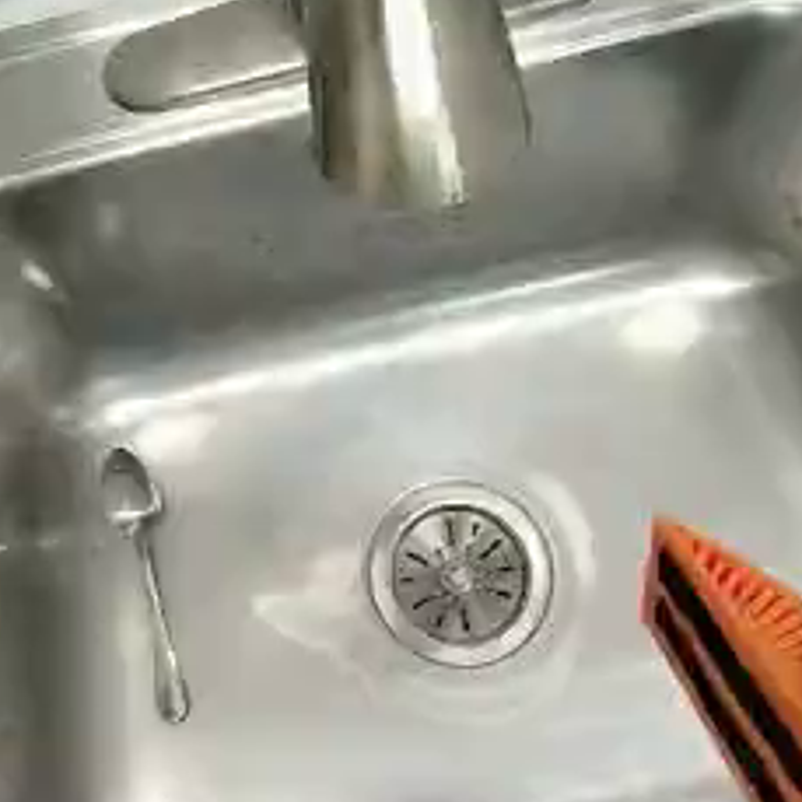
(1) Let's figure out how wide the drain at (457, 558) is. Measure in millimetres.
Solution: 113 millimetres
